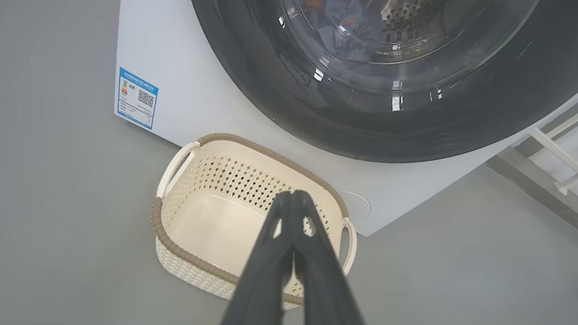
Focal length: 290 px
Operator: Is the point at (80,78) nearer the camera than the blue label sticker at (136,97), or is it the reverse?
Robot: The blue label sticker at (136,97), by the look of it.
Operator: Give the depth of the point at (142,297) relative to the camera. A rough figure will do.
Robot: It's roughly 394 mm from the lens.
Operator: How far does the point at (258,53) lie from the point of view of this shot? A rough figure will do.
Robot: 347 mm.
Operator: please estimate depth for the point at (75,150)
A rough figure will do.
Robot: About 471 mm from the camera.
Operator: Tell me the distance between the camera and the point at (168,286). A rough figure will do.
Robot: Somewhere near 417 mm.
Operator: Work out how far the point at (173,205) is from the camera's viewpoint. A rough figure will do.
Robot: It's roughly 476 mm from the lens.
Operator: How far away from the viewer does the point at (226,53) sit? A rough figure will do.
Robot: Somewhere near 353 mm.
